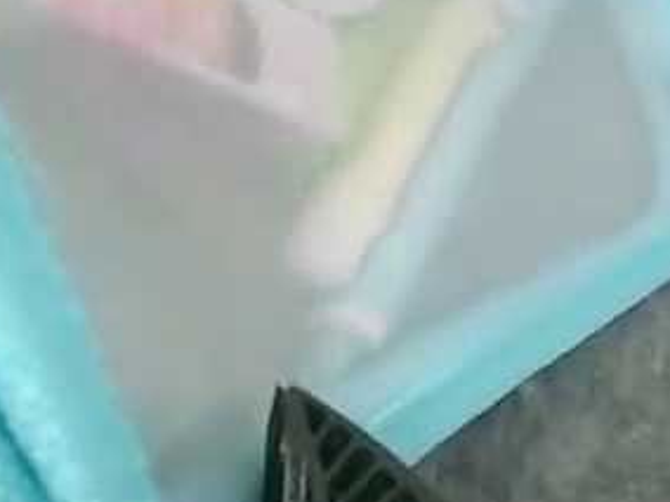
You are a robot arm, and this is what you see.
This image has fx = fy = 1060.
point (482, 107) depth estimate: 218 mm.
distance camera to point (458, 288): 208 mm.
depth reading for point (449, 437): 210 mm.
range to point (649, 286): 230 mm.
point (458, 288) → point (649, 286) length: 48 mm.
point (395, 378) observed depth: 197 mm.
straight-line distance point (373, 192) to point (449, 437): 51 mm.
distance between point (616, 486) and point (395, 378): 60 mm.
